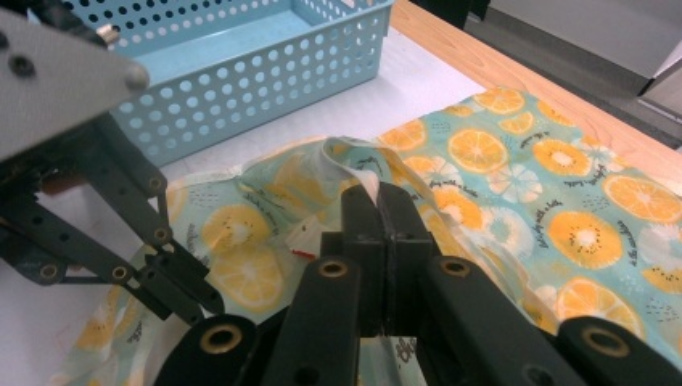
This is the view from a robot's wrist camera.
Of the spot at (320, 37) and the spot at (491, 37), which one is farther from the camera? the spot at (491, 37)
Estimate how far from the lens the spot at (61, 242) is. 0.131 m
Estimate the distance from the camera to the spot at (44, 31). 0.085 m
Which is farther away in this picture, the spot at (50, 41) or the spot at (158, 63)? the spot at (158, 63)
